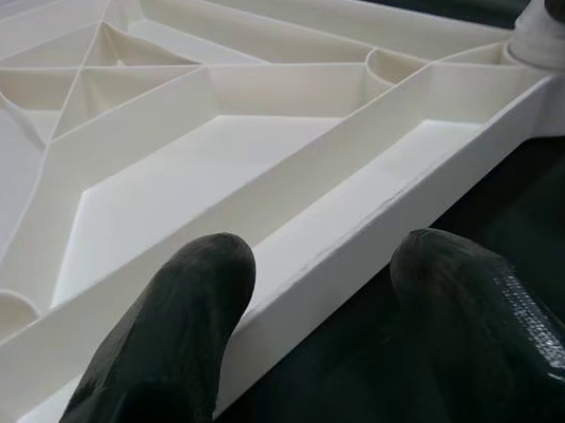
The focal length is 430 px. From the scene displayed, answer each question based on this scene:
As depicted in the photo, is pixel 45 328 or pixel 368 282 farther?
pixel 368 282

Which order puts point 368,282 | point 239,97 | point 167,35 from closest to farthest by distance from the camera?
1. point 368,282
2. point 239,97
3. point 167,35

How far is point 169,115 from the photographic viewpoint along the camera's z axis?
0.21 meters

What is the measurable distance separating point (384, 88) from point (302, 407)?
0.14 meters

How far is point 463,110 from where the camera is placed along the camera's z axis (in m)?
0.20

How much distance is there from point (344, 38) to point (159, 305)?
212 millimetres

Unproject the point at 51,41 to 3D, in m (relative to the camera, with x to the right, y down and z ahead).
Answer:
(-0.154, -0.113, 0.290)

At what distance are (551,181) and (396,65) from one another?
0.09 metres

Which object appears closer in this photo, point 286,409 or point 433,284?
point 433,284

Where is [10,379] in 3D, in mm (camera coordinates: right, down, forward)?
(-71, 44, 110)

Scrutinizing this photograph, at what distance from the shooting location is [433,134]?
19.9cm

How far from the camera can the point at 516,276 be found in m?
0.07

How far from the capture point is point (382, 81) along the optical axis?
20.2 cm

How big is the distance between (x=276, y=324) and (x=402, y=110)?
11.9cm

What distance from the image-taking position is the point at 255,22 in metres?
0.27

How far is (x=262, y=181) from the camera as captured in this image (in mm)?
151

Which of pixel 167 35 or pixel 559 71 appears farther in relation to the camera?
pixel 167 35

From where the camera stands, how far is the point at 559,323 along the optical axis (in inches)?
2.38

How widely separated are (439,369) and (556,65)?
0.15 meters

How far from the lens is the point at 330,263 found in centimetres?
12.0

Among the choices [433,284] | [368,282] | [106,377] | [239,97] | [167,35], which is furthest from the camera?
[167,35]

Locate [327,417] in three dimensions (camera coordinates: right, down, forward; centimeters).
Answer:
(1.3, 5.8, 11.9)
